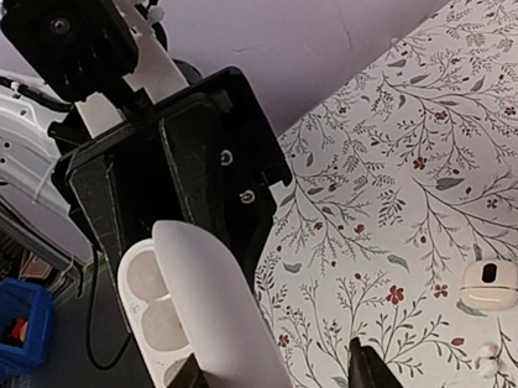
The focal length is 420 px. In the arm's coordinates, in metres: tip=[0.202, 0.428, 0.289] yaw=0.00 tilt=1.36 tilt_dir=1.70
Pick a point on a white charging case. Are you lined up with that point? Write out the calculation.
White charging case: at (490, 282)
Where the gripper would land, going straight down: (281, 366)
Gap right in the image ≈ 0.050 m
Gap up in the image ≈ 0.130 m
Image right, in the arm's axes = (cos(yaw), sin(yaw)) = (cos(0.00), sin(0.00)) = (1.000, 0.000)
Image up, in the arm's axes = (-sin(yaw), cos(yaw)) = (0.000, 1.000)
Move = gap right × image right + gap up × image up = 0.050 × (1.000, 0.000) + 0.130 × (0.000, 1.000) = (0.050, 0.130) m
Target = tip + move = (0.202, 0.428) + (0.050, 0.130) = (0.252, 0.558) m
Length of the move = √(0.050² + 0.130²) = 0.139 m
Lined up (within 0.02 m)? 0.139 ≥ 0.02, so no
